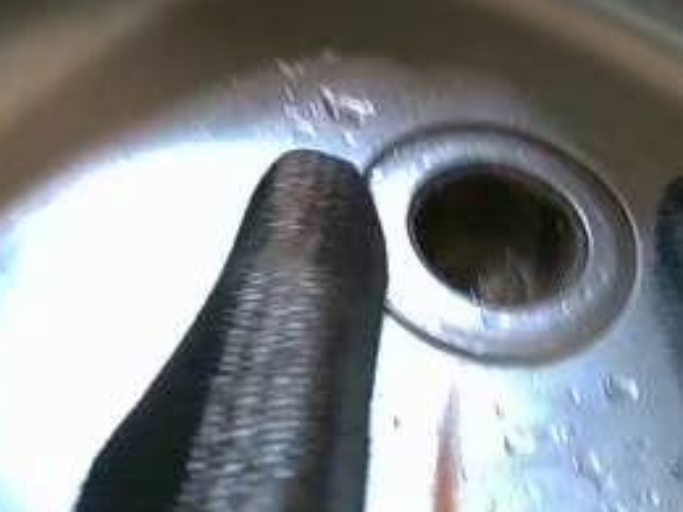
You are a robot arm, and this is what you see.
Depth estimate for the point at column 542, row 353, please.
37.4cm

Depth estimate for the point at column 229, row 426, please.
6.6cm

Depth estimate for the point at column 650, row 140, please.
42.5cm

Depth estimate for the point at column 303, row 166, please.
9.6cm

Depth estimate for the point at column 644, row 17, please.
43.8cm

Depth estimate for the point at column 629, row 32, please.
44.0cm

